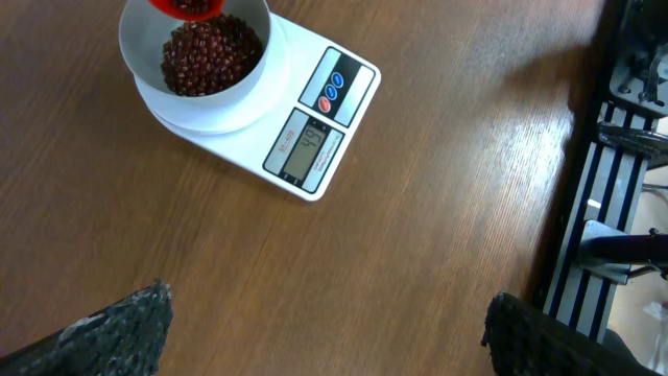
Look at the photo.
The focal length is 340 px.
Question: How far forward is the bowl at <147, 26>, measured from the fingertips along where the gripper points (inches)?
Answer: approximately 10 inches

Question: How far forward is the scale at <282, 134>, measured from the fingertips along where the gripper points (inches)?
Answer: approximately 9 inches

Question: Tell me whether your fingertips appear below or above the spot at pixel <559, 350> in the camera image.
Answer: above

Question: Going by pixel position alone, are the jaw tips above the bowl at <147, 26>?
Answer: no

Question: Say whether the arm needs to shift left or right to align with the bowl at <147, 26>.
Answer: left

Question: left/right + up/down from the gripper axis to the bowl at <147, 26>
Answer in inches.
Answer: left 6 inches / up 3 inches

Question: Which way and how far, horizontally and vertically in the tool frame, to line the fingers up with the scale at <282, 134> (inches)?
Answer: left 2 inches / down 1 inch

